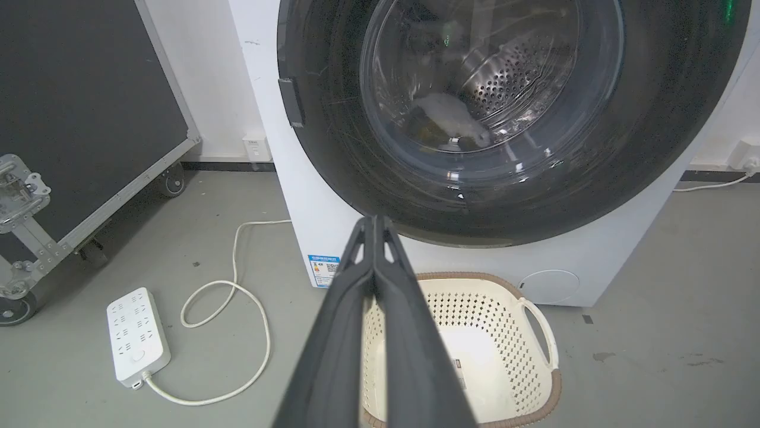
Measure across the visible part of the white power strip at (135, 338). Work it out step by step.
Actual span ≈ 11.1 cm
Edges: (112, 345), (163, 331)
Apparent span = √((163 − 112)² + (345 − 331)²) = 53 px
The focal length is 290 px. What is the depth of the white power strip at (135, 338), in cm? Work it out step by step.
Depth = focal length × actual span / apparent span = 290 × 11.1 / 53 = 60.7 cm
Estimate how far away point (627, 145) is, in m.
0.334
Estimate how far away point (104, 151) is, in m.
0.753
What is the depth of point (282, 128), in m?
0.424
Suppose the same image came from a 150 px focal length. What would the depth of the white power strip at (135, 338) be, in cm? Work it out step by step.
Depth = focal length × actual span / apparent span = 150 × 11.1 / 53 = 31.4 cm
